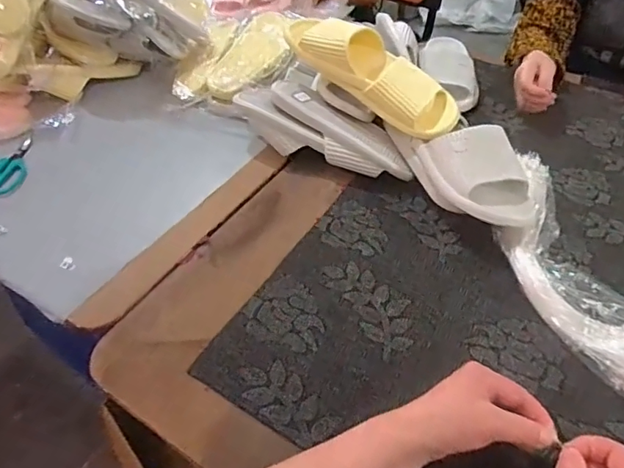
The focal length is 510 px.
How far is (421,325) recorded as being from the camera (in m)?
0.616

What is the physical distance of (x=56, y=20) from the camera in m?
0.901

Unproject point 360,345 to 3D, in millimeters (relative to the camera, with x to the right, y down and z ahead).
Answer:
(55, 122, 597)

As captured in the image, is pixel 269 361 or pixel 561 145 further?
pixel 561 145

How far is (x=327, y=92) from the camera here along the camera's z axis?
82.1 cm

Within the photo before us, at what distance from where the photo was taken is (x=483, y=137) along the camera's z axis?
679mm

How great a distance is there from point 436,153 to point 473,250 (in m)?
0.141

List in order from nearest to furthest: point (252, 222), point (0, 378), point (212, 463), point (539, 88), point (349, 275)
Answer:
point (212, 463)
point (349, 275)
point (252, 222)
point (539, 88)
point (0, 378)

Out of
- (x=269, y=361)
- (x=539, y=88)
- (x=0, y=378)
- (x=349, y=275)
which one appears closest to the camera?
(x=269, y=361)

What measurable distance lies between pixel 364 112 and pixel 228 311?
407 mm

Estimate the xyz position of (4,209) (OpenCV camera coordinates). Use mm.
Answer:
(-482, -42, 794)

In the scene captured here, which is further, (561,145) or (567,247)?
(561,145)

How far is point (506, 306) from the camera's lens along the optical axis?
634mm

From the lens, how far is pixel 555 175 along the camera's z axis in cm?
80.2

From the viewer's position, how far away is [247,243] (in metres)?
0.707

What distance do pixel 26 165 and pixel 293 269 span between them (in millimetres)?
475

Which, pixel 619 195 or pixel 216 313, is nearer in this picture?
pixel 216 313

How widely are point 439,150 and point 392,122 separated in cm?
9.3

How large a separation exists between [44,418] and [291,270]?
969 mm

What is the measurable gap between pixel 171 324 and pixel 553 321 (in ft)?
1.462

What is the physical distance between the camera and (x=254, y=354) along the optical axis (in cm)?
58.5

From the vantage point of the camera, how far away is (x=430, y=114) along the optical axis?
751 mm

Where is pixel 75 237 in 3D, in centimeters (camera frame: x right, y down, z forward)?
(-42.6, 0.3, 91.9)
